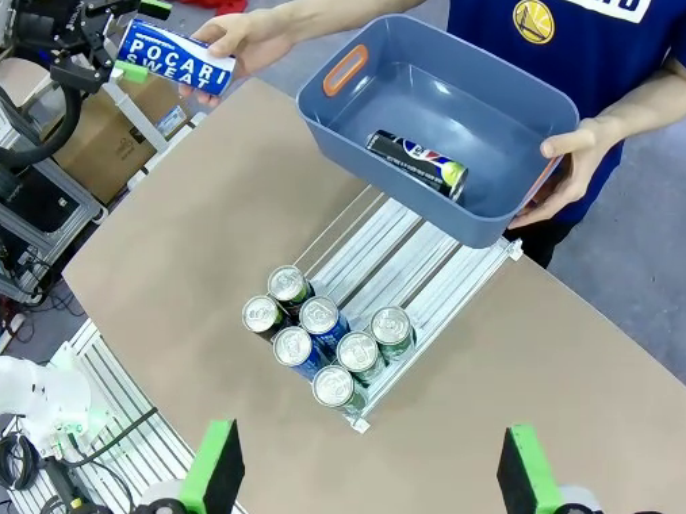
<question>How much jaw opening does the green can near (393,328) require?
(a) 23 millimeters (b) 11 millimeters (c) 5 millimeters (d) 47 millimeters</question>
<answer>d</answer>
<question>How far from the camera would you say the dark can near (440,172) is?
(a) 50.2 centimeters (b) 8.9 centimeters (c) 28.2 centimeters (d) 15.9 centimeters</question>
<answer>a</answer>
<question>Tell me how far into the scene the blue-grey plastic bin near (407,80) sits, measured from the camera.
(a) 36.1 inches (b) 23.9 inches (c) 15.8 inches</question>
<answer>b</answer>
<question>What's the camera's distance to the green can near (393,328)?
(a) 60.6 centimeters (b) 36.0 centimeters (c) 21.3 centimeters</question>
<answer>a</answer>
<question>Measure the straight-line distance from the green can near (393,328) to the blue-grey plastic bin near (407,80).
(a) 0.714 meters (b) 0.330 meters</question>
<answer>b</answer>
